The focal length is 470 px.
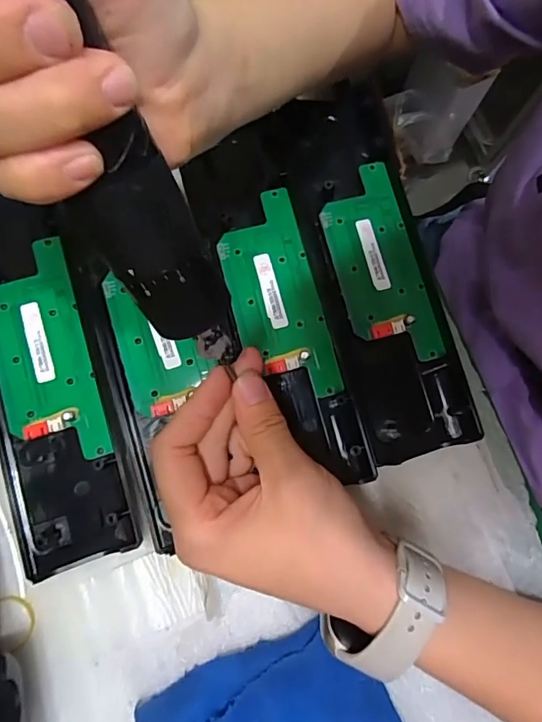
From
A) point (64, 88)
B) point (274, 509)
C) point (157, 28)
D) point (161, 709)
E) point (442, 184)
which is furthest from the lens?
point (442, 184)

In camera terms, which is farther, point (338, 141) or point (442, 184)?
point (442, 184)

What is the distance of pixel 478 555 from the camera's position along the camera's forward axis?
0.279 meters

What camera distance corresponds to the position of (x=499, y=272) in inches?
12.66

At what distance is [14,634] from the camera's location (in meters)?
0.283

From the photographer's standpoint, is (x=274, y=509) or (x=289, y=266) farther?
(x=289, y=266)

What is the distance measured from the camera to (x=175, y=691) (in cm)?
27.4

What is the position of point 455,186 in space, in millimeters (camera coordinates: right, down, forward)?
(473, -447, 1141)

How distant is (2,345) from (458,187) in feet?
3.770

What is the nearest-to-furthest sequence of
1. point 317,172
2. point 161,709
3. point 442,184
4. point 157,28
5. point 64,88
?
point 64,88, point 157,28, point 161,709, point 317,172, point 442,184

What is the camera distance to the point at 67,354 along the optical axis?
0.295 meters

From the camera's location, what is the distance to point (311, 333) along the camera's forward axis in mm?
293

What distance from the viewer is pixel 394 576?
0.196m

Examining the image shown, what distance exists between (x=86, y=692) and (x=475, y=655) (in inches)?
8.34

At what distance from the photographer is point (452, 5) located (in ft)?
0.839

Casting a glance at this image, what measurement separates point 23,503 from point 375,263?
25.8cm

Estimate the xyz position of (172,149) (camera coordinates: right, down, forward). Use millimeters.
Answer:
(-35, -77, 170)

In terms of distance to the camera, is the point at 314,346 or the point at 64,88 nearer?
the point at 64,88

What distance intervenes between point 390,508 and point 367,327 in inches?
4.44

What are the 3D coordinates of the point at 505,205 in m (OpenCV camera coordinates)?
(0.158, -0.104, 0.297)

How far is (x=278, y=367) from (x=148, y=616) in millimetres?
163

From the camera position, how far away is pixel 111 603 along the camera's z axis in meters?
0.286

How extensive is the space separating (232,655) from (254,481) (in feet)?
0.390
